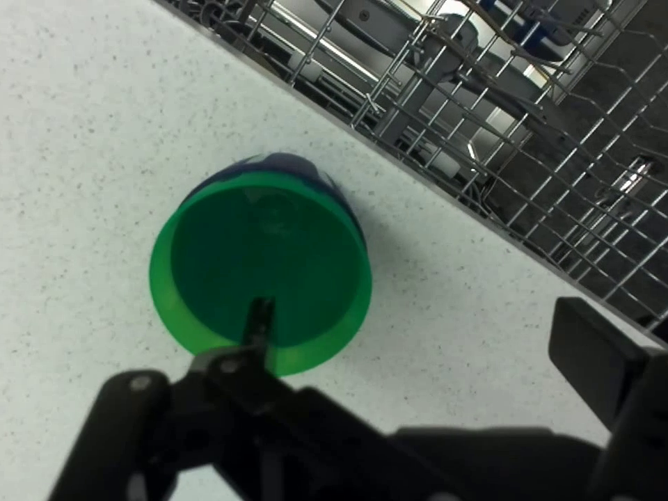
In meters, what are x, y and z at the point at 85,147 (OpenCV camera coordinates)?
(-0.125, -0.052, 0.252)

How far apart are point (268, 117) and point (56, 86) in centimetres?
10.3

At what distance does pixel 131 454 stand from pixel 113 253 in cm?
21.1

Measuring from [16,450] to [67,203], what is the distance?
0.185 meters

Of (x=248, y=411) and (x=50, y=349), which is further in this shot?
(x=50, y=349)

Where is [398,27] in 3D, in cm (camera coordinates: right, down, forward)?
(6.6, -23.1, 53.3)

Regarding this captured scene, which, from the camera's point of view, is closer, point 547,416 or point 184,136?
point 184,136

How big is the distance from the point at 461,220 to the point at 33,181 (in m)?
0.224

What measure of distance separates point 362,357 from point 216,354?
19.4cm

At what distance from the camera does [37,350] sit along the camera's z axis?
11.78 inches

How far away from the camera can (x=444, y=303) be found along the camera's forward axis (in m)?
0.289

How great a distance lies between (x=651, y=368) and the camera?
11.6cm

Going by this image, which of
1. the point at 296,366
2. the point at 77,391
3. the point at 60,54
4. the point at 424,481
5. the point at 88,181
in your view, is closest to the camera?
the point at 424,481

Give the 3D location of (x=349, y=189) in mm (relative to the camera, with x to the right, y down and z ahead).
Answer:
(8, -31, 263)

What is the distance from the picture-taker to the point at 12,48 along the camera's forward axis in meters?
0.234

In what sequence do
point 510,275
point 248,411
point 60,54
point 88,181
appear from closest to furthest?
1. point 248,411
2. point 60,54
3. point 88,181
4. point 510,275

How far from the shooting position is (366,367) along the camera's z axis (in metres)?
0.305

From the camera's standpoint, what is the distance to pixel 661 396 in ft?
0.328

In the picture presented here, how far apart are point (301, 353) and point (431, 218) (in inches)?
4.21

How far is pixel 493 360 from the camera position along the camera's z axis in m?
0.304

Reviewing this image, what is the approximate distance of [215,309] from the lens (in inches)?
8.19

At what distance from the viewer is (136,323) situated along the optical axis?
29.3 cm

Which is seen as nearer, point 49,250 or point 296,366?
point 296,366
